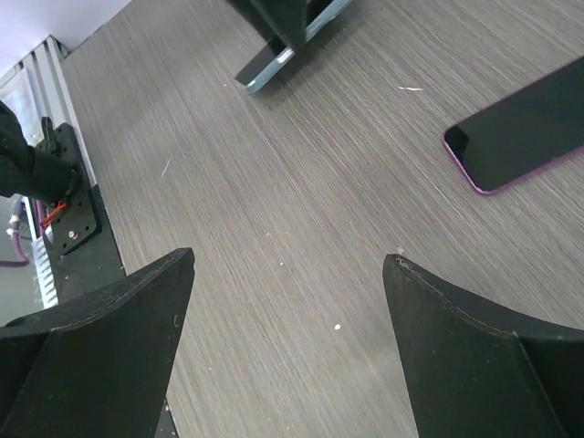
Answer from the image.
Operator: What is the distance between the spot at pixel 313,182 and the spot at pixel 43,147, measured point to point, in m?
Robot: 0.423m
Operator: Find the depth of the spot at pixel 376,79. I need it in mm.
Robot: 365mm
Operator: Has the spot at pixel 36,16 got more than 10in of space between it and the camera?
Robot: Yes
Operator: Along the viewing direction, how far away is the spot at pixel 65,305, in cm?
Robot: 8.9cm
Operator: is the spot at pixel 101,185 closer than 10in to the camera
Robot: No
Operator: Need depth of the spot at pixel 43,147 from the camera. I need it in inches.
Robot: 20.4in
